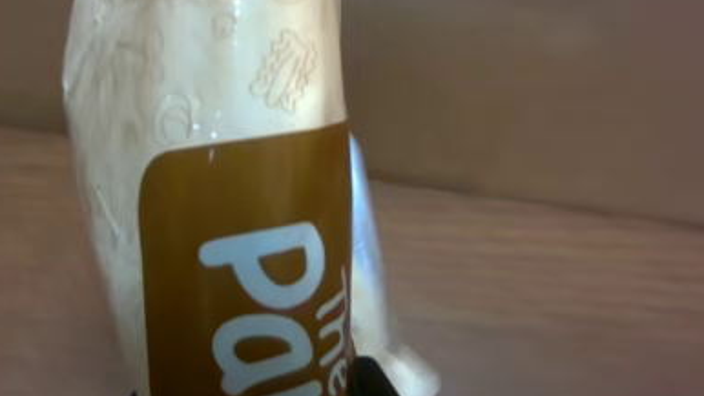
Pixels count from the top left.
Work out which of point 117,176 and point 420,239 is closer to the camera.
point 117,176

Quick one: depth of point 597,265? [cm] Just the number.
32.9

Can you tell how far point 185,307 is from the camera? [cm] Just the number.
6.4

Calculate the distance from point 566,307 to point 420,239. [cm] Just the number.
7.8

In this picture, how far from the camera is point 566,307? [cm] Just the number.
31.2

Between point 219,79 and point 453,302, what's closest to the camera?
point 219,79

